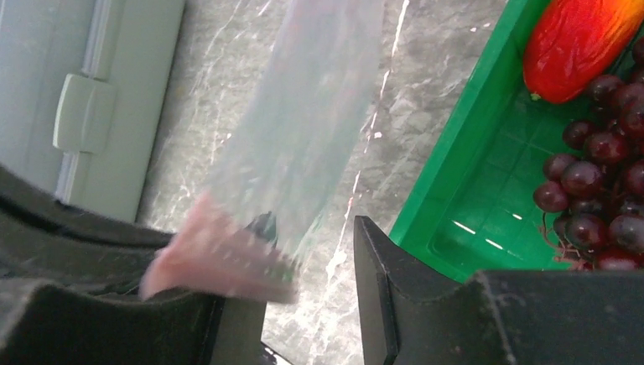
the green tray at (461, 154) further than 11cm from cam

yes

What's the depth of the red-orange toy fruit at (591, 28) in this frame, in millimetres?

220mm

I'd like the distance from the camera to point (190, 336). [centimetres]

6.2cm

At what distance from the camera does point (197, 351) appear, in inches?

2.6in

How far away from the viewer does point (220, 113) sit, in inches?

18.7in

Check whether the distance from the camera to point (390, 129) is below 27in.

yes

